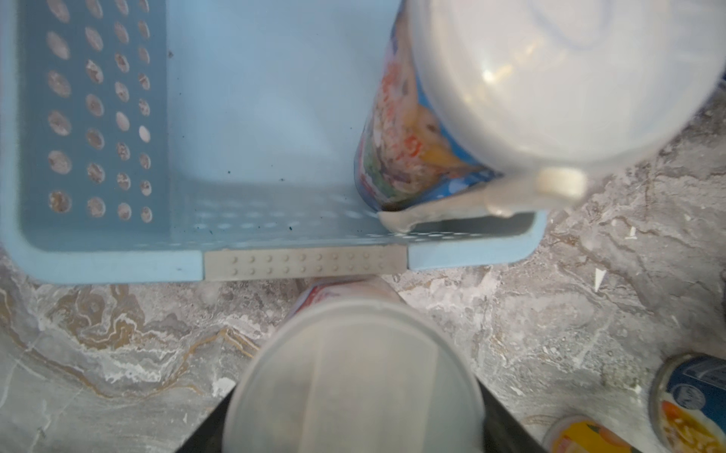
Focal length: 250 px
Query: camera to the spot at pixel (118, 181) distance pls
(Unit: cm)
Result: 13.2
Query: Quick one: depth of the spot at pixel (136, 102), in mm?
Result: 145
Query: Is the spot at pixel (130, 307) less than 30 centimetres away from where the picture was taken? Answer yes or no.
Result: Yes
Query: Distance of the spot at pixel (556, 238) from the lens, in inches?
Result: 8.0
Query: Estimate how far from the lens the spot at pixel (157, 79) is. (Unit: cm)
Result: 16.2
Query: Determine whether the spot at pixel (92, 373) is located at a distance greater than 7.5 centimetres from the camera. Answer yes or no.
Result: Yes
